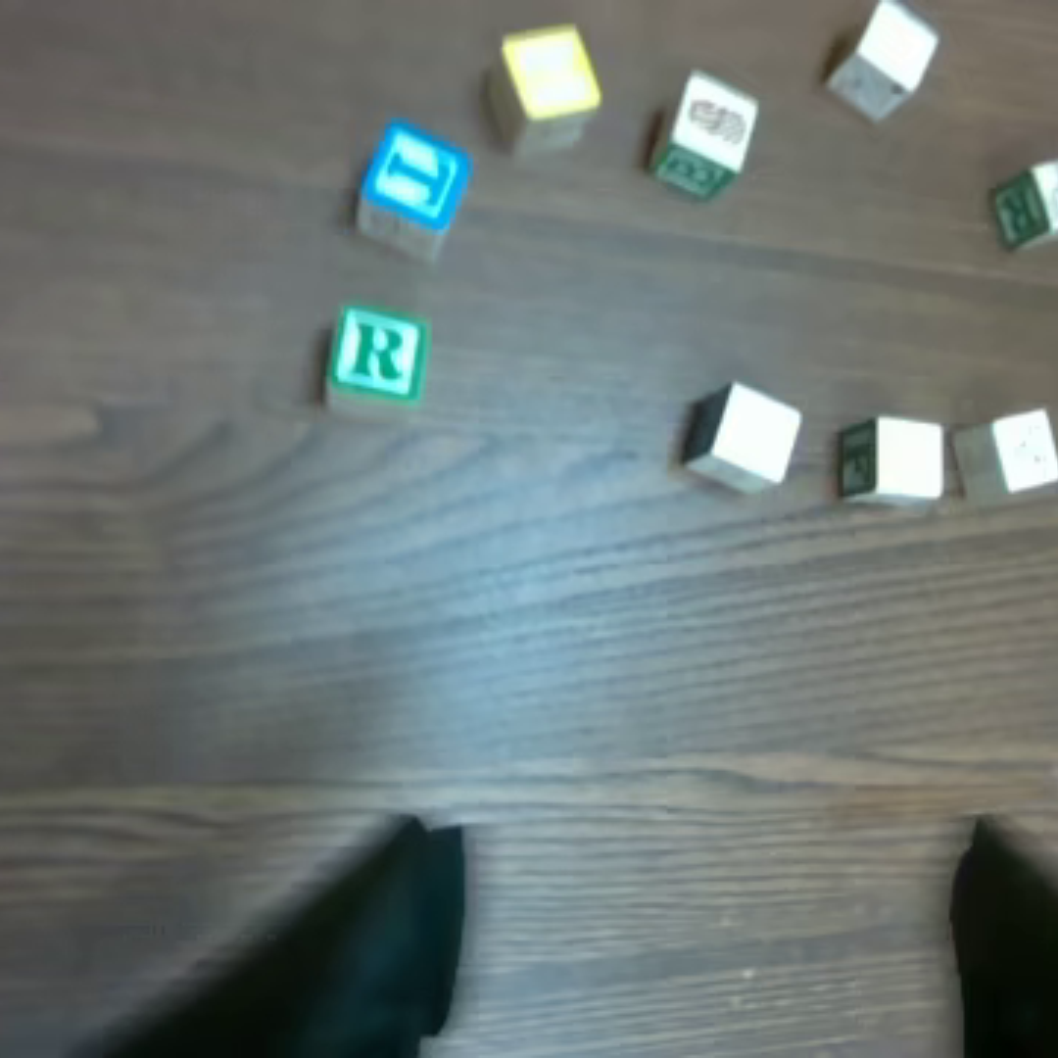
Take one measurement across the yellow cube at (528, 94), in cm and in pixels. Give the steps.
Physical span: about 4.1 cm
Edge pixels: (491, 107), (591, 74)
Span in the image = sqrt((591 - 491)^2 + (107 - 74)^2) = 105 px
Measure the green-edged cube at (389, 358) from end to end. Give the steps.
Physical span: about 3.1 cm
Edge pixels: (330, 358), (427, 358)
Span in the image = 427 - 330 = 97 px
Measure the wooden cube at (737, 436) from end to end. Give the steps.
Physical span: about 4.0 cm
Edge pixels: (694, 422), (792, 455)
Span in the image = sqrt((792 - 694)^2 + (455 - 422)^2) = 103 px
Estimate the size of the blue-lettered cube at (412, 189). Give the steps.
Physical span: about 3.8 cm
Edge pixels: (389, 242), (435, 140)
Span in the image = sqrt((435 - 389)^2 + (242 - 140)^2) = 112 px
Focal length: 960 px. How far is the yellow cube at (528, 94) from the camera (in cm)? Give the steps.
Depth = focal length * physical span / span in the image = 960 * 4.1 / 105 = 37.5 cm
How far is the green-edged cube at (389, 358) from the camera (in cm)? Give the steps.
Depth = focal length * physical span / span in the image = 960 * 3.1 / 97 = 30.7 cm
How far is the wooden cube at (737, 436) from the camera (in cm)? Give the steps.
Depth = focal length * physical span / span in the image = 960 * 4.0 / 103 = 37.3 cm
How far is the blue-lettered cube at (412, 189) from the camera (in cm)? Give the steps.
Depth = focal length * physical span / span in the image = 960 * 3.8 / 112 = 32.6 cm
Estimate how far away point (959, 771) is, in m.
0.414
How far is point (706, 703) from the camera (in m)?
0.376
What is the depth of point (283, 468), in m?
0.331
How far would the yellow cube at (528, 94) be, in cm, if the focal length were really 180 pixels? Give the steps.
Depth = focal length * physical span / span in the image = 180 * 4.1 / 105 = 7.0 cm
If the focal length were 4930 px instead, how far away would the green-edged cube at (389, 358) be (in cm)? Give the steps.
Depth = focal length * physical span / span in the image = 4930 * 3.1 / 97 = 157.6 cm
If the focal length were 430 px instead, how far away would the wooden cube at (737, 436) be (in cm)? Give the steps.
Depth = focal length * physical span / span in the image = 430 * 4.0 / 103 = 16.7 cm
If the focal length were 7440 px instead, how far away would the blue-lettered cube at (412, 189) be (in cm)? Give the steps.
Depth = focal length * physical span / span in the image = 7440 * 3.8 / 112 = 252.4 cm
